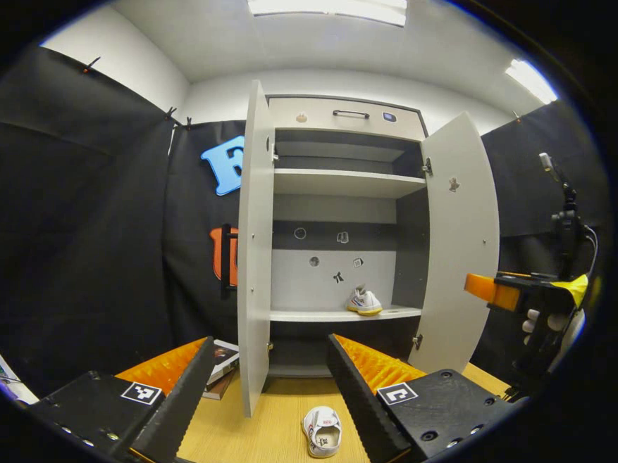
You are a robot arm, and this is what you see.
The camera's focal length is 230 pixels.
**Question:** How far back from the lens is the cabinet seen at (x=347, y=183)? (Unit: centimetres) No need to be exact. If it isn't there, say "n/a".
**Answer:** 65cm

**Question:** checking depth order, the spot at (x=342, y=192) or the spot at (x=405, y=89) nearer the camera?
**Answer:** the spot at (x=342, y=192)

